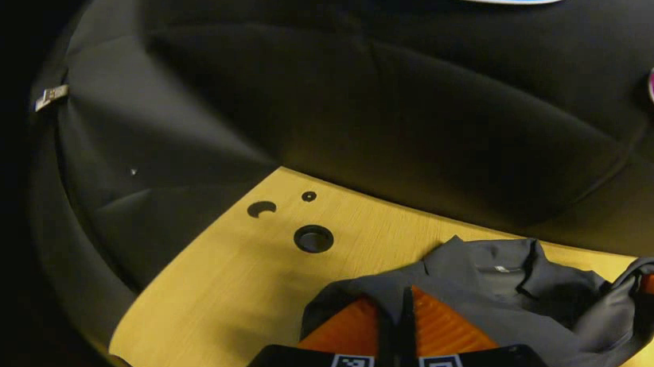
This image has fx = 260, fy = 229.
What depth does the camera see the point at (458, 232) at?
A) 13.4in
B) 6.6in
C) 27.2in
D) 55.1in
A)
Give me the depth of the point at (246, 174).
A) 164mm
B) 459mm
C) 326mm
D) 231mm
B)
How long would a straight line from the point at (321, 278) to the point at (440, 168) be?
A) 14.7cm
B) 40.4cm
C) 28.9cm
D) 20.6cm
D)
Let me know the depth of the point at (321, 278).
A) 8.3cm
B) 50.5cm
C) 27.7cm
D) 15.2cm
C)
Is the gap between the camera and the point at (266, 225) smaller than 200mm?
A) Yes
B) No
B)
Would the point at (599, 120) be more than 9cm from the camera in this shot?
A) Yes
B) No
A)
